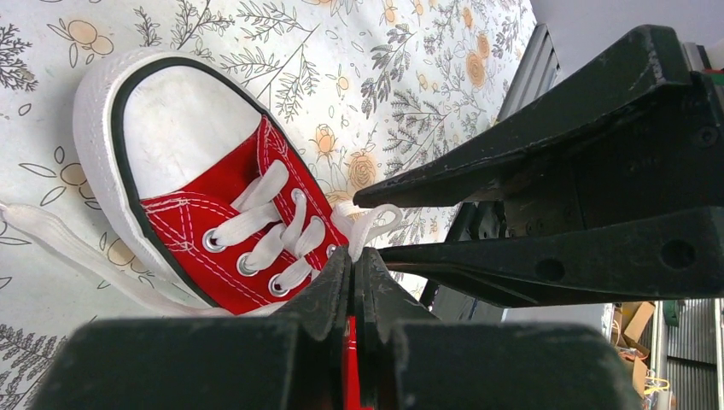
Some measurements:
<question>how far is it the spot at pixel (105,275) to the spot at pixel (323,365)
I need it in centimetres.</question>
<answer>15.2</answer>
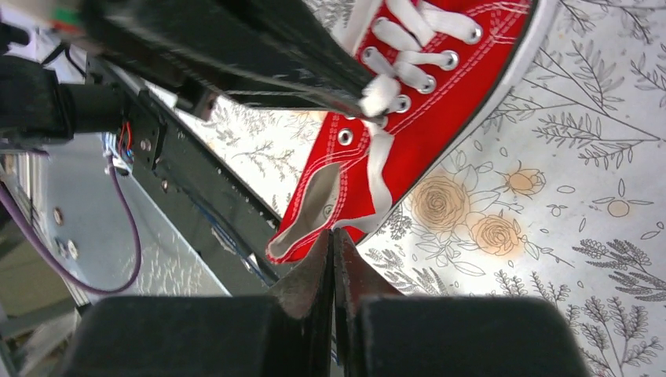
<question>how far is it the spot at pixel (217,155) to the spot at pixel (49,338)
I need it in centimetres.</question>
<answer>247.2</answer>
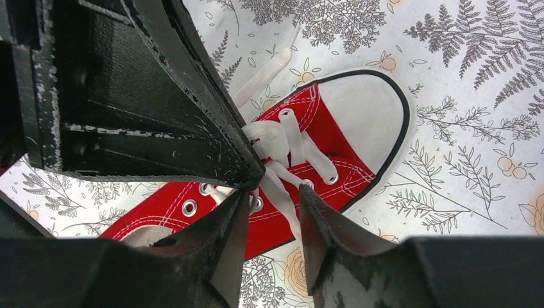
<question>how far is it the spot at pixel (454,134) to the spot at pixel (340,291)
I need it in centimetres.</question>
<answer>17.9</answer>
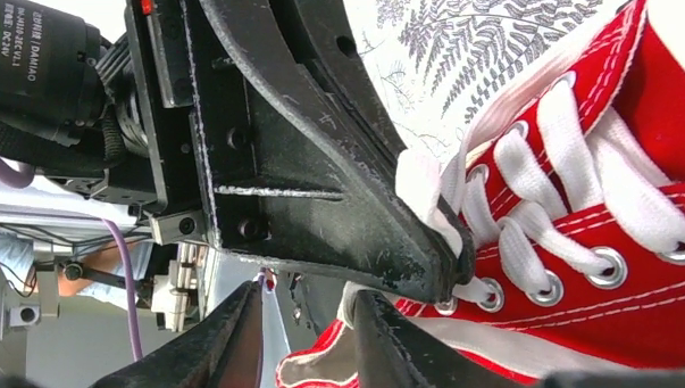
<question>how far is it the spot at pixel (419,143) to the spot at pixel (474,214)
I need it in centimetres.</question>
<answer>14.4</answer>
